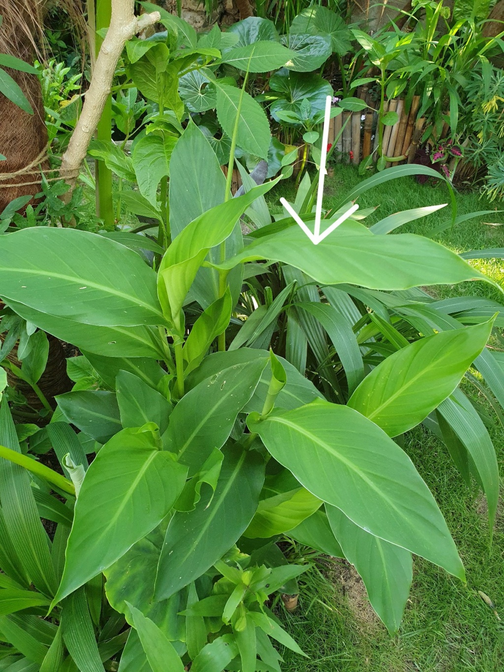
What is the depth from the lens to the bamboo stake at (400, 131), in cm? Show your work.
Opposite edges: (404, 101), (393, 156)
Physical size across the view ~ 31.6 cm
Apparent size = sqrt((404 - 393)**2 + (156 - 101)**2) = 56 px
Focal length ~ 440 px
Distance = focal length * physical size / apparent size = 440 * 31.6 / 56 = 248.3 cm
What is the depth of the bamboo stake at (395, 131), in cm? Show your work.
Opposite edges: (397, 100), (392, 156)
Physical size across the view ~ 31.7 cm
Apparent size = sqrt((397 - 392)**2 + (156 - 100)**2) = 56 px
Distance = focal length * physical size / apparent size = 440 * 31.7 / 56 = 249.1 cm
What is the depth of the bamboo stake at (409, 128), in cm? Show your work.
Opposite edges: (416, 95), (404, 155)
Physical size across the view ~ 33.7 cm
Apparent size = sqrt((416 - 404)**2 + (155 - 95)**2) = 61 px
Distance = focal length * physical size / apparent size = 440 * 33.7 / 61 = 243.1 cm
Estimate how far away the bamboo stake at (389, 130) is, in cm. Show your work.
Opposite edges: (396, 99), (386, 155)
Physical size across the view ~ 32.2 cm
Apparent size = sqrt((396 - 386)**2 + (155 - 99)**2) = 57 px
Distance = focal length * physical size / apparent size = 440 * 32.2 / 57 = 248.6 cm
